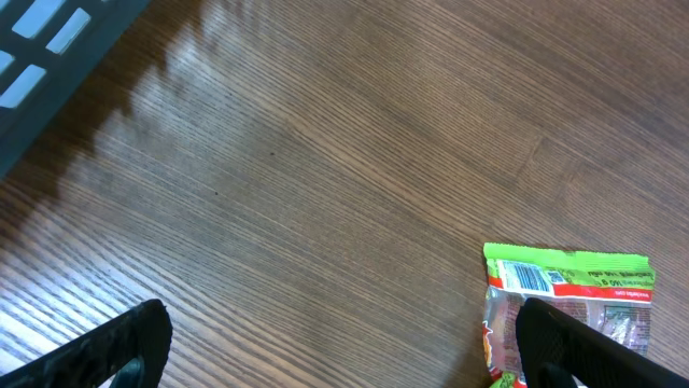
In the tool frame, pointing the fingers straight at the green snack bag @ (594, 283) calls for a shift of 190 mm right and 104 mm down.
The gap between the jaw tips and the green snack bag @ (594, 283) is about 256 mm.
